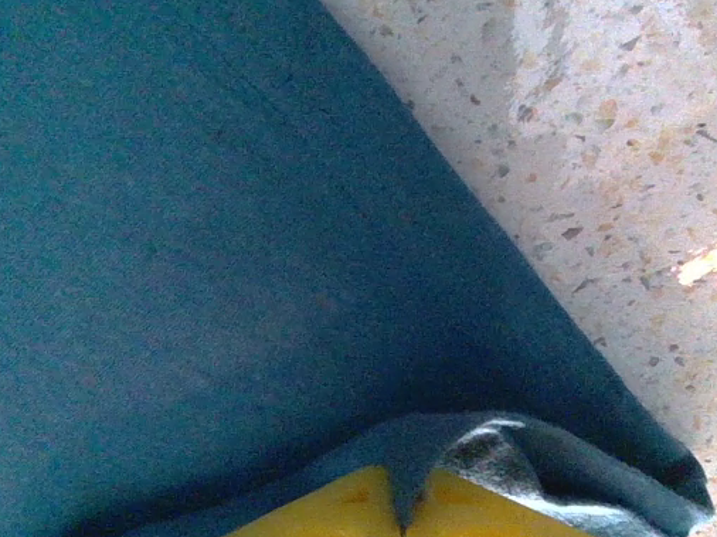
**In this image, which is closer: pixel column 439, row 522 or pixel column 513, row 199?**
pixel column 439, row 522

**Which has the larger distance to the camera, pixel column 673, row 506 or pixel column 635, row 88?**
pixel column 673, row 506

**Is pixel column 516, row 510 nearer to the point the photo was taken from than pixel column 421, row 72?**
yes

